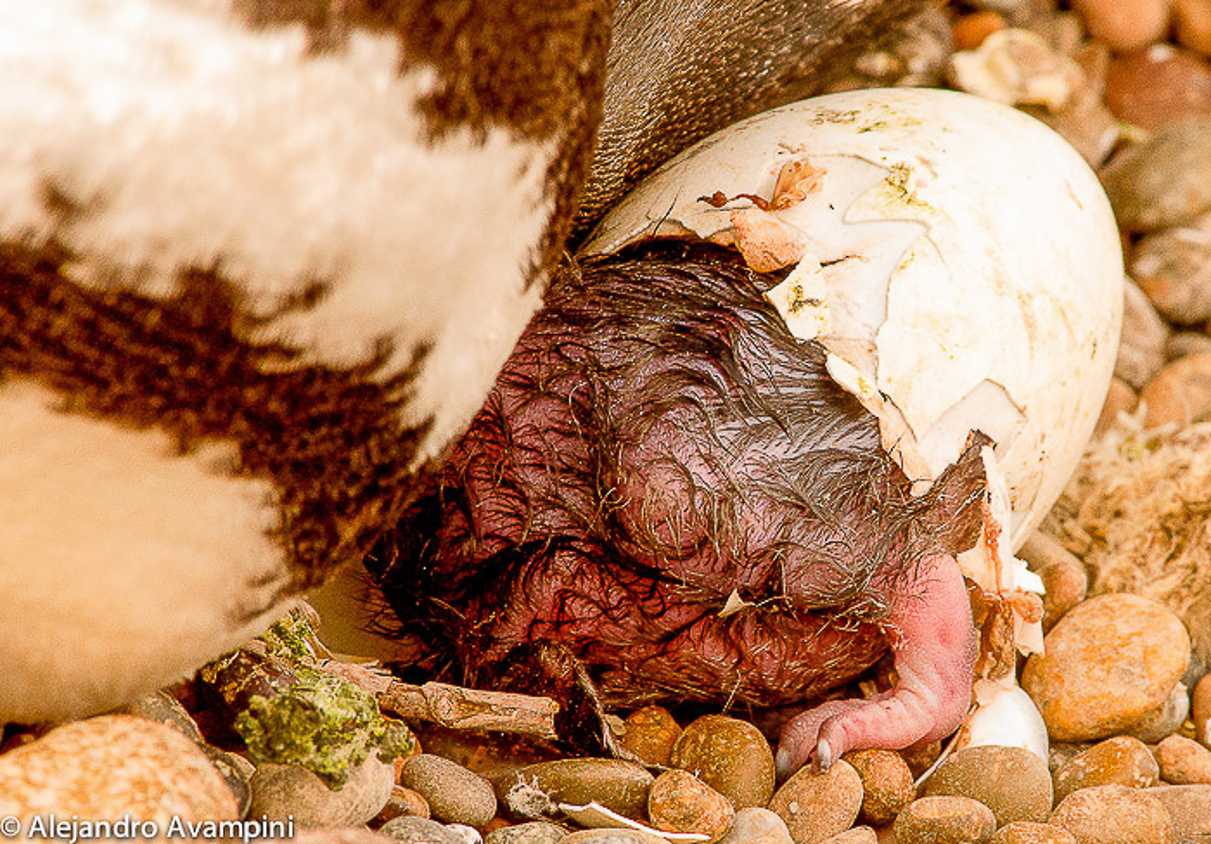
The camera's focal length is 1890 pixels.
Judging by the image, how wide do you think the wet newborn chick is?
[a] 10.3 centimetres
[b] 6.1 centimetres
[b]
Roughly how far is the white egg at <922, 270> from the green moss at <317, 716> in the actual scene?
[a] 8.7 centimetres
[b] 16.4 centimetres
[a]
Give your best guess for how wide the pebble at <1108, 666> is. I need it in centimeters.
1.5 centimetres.
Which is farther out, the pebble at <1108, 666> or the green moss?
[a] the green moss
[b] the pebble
[b]
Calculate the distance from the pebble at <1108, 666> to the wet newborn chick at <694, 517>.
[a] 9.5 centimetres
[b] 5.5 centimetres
[b]
